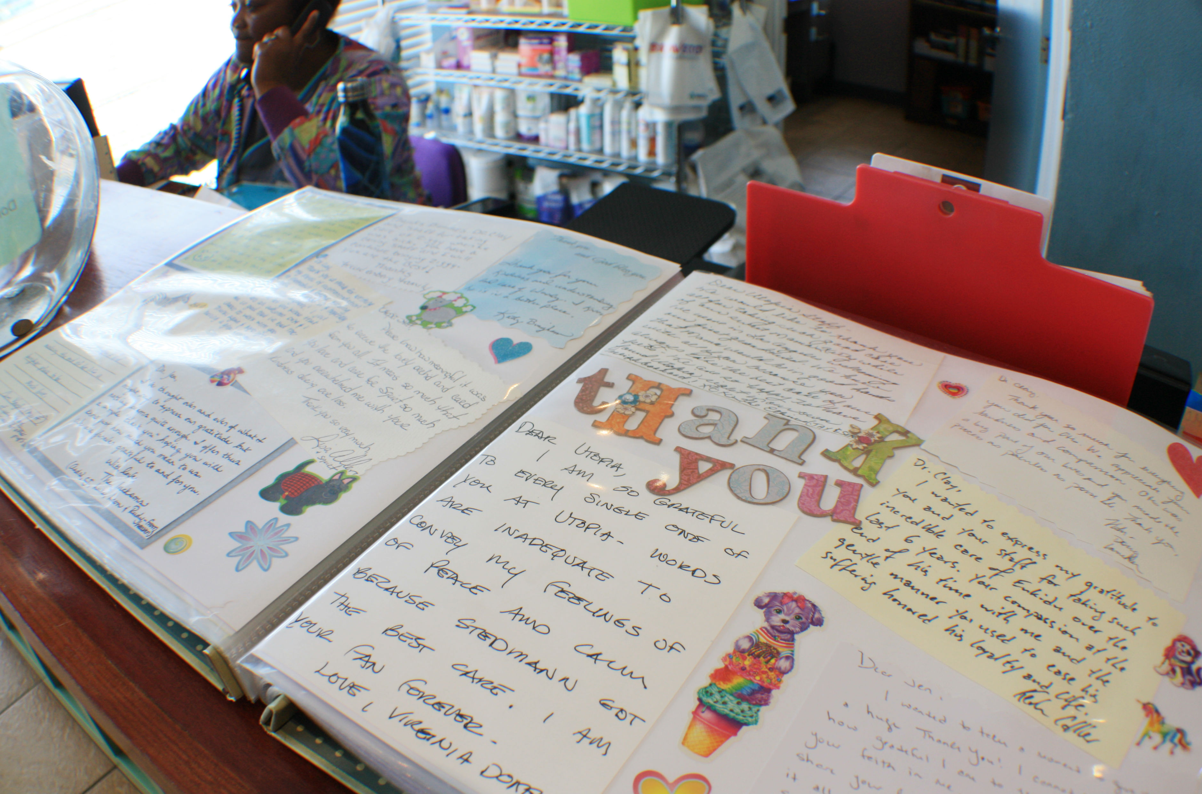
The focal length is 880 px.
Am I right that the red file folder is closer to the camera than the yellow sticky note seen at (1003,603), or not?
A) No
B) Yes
A
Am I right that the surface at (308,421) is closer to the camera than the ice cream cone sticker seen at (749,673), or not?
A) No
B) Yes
A
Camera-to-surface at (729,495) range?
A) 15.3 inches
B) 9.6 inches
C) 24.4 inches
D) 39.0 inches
A
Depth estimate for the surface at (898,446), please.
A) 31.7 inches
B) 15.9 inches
B
